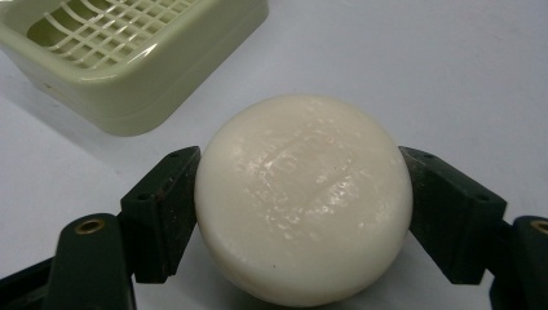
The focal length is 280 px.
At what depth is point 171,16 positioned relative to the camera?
0.15 meters

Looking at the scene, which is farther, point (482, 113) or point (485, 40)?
point (485, 40)

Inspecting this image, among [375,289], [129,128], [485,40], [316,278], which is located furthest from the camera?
[485,40]

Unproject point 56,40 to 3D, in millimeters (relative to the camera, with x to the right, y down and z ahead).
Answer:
(-107, -56, 138)

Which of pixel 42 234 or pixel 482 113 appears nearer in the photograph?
pixel 42 234

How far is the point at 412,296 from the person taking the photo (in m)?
0.10

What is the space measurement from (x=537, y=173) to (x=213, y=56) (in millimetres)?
156

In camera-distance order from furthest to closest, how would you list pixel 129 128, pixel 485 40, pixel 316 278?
pixel 485 40 > pixel 129 128 > pixel 316 278

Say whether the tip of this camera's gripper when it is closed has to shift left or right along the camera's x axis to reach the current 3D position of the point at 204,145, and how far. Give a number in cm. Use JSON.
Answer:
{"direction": "left", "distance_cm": 4.0}

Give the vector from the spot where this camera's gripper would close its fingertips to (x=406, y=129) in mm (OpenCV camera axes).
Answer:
(53, -18, 18)

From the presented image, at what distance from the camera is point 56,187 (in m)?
0.12

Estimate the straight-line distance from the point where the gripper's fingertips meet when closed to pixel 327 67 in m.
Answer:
0.07

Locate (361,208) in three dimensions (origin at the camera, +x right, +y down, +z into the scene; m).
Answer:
(0.021, 0.013, 0.069)

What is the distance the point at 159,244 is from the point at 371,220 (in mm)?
51

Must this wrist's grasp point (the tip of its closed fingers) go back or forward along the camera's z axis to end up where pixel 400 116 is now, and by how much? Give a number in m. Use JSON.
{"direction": "forward", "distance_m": 0.022}

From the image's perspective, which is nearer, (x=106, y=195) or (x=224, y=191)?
(x=224, y=191)

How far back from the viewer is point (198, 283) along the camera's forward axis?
10.0cm

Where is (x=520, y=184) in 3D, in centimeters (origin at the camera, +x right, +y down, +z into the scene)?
(10.4, 1.2, 11.8)

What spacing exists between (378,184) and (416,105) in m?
0.09

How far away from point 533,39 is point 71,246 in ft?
0.76

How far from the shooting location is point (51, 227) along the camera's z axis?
0.11 meters

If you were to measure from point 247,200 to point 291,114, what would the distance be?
0.03 metres

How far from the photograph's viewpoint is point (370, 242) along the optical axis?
65 mm

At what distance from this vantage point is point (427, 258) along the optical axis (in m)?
0.10

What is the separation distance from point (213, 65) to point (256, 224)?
0.337 feet

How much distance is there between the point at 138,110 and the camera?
0.12m

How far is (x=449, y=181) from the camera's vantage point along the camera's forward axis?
0.07 meters
